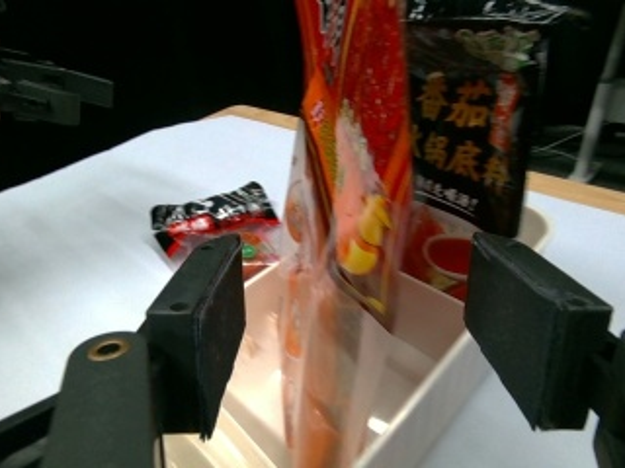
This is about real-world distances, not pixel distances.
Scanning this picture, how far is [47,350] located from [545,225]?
35.1cm

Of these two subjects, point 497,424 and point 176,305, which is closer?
point 176,305

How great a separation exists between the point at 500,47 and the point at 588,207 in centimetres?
29.5

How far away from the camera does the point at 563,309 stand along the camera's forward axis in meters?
0.066

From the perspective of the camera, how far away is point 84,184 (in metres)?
0.546

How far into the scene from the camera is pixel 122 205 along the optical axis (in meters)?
0.490

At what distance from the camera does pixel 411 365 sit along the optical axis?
0.267 meters

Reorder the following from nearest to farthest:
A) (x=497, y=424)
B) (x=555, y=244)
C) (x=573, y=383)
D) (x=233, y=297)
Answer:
1. (x=573, y=383)
2. (x=233, y=297)
3. (x=497, y=424)
4. (x=555, y=244)

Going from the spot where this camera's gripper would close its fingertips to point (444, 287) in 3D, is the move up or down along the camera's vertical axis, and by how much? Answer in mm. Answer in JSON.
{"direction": "down", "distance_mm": 23}

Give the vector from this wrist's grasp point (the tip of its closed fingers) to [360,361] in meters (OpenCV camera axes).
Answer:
(0.003, 0.030, 0.009)

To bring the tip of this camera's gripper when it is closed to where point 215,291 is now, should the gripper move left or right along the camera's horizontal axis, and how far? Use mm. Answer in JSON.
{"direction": "left", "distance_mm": 28}

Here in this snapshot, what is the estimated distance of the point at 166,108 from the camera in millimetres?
1421

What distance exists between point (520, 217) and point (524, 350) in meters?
0.133

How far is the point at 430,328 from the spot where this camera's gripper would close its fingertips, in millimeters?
162

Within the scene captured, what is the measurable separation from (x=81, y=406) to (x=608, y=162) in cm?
210.4

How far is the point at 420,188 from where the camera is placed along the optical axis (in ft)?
0.779

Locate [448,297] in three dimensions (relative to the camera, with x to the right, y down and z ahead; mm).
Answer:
(75, 35, 232)

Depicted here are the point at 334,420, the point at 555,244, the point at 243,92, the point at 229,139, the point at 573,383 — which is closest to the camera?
the point at 573,383

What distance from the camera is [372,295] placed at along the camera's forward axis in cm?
10.7

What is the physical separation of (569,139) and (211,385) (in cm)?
220.3

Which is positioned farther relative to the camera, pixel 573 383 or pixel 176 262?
pixel 176 262

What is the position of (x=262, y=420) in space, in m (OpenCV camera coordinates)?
(-0.029, 0.110, 0.251)

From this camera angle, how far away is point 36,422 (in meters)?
0.062

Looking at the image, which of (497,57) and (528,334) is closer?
(528,334)

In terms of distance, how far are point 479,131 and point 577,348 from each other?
0.154 metres

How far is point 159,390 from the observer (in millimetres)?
65

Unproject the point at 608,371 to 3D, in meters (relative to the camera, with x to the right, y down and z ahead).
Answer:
(0.046, 0.022, 0.065)
